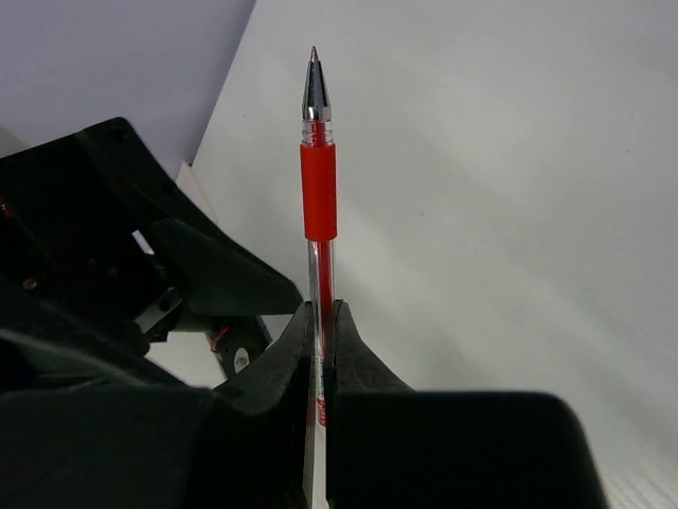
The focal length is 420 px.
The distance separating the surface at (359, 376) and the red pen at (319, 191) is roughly 6.4 centimetres.
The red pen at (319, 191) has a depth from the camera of 12.7 centimetres.
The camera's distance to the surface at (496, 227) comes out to 24.8 centimetres.
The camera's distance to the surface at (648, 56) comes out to 20.0 centimetres.
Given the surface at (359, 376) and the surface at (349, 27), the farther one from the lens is the surface at (349, 27).
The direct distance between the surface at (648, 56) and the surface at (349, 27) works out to 26.3 centimetres.
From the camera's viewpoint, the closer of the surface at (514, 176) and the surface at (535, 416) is the surface at (535, 416).
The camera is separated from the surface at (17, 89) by 51.7 centimetres.
